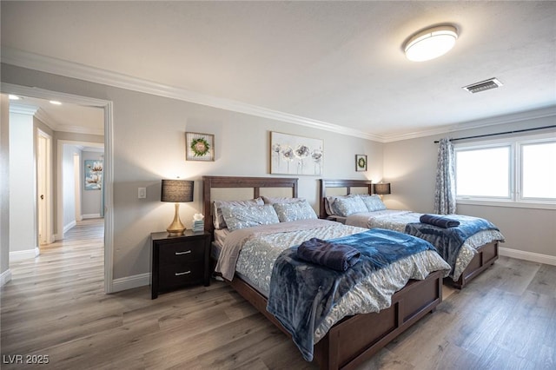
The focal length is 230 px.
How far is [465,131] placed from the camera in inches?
174

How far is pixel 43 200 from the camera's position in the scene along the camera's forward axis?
4.52 meters

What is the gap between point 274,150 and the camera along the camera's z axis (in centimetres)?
382

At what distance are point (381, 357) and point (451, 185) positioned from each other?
13.3 ft

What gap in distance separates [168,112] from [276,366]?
297cm

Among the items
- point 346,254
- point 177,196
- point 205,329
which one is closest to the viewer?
point 346,254

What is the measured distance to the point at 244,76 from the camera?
8.43 ft

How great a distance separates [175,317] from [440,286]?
2.62 m

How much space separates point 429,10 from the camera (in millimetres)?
1559

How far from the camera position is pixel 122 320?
2.10 metres

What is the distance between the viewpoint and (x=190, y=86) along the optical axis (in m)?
2.86

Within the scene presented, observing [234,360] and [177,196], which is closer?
[234,360]

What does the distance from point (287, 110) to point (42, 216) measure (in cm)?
525

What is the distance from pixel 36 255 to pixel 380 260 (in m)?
5.22

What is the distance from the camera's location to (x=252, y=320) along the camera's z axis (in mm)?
2111

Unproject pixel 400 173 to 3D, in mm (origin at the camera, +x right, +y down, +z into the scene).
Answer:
(2950, -281, 5406)

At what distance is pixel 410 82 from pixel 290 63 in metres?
1.51

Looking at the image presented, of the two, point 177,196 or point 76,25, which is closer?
point 76,25

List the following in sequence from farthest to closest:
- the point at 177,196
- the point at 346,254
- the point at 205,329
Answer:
1. the point at 177,196
2. the point at 205,329
3. the point at 346,254

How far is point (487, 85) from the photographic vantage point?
2703 millimetres

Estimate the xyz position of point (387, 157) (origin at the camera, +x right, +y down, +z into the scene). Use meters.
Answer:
(2.77, -0.69, 5.72)

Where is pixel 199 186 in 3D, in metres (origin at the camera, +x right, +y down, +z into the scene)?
(-1.10, 0.02, 3.16)
